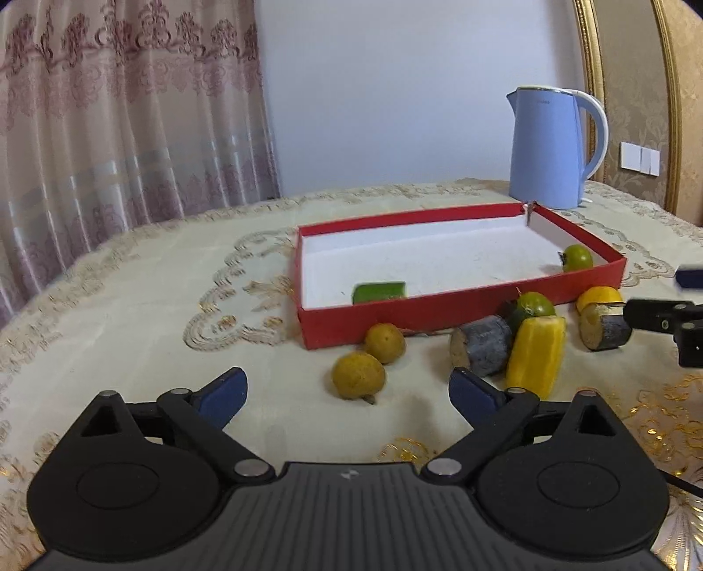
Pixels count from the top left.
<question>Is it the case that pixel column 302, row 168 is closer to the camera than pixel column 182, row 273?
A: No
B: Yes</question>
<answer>A</answer>
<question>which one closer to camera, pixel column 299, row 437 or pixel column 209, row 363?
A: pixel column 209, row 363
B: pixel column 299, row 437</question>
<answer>B</answer>
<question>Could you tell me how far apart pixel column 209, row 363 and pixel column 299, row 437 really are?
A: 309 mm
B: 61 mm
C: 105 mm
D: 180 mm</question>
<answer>C</answer>
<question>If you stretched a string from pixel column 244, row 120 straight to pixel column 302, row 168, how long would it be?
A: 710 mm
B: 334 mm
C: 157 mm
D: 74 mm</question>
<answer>B</answer>
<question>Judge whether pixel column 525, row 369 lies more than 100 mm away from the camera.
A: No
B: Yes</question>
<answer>B</answer>
